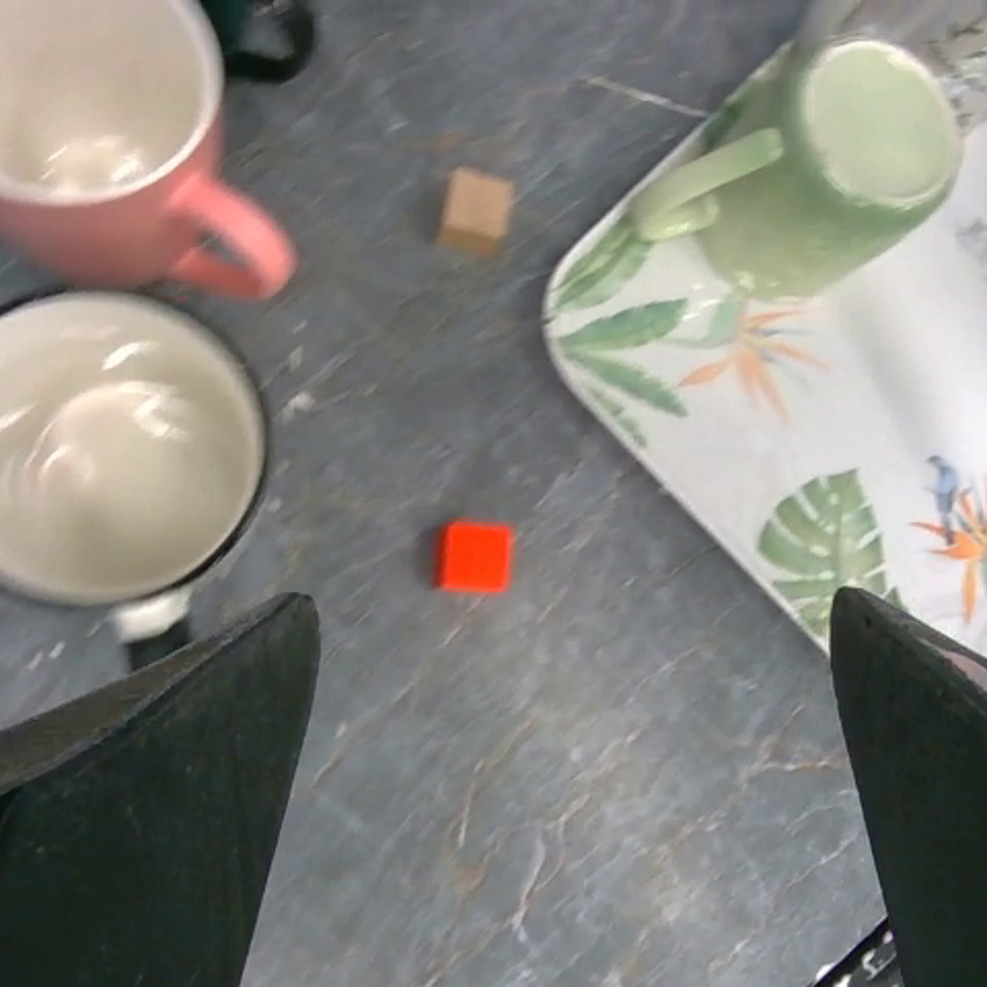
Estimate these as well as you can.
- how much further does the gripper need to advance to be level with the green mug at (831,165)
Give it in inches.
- roughly 9.0 in
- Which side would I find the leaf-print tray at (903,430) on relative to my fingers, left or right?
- right
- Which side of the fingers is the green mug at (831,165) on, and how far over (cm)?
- 9.8 cm right
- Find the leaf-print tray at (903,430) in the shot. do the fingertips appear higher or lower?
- lower
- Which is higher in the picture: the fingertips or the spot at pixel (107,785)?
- the fingertips
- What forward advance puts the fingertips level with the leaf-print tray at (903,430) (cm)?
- roughly 22.2 cm
